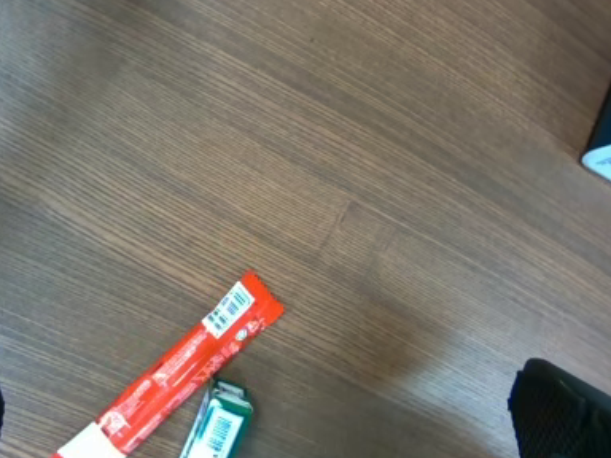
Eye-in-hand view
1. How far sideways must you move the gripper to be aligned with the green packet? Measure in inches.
left 0.7 inches
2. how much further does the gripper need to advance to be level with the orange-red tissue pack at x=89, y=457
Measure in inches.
5.2 inches
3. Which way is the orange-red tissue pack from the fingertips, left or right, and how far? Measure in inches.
left 3.8 inches
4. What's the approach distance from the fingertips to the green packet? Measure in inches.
5.2 inches
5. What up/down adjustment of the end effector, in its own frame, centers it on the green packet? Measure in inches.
down 6.0 inches
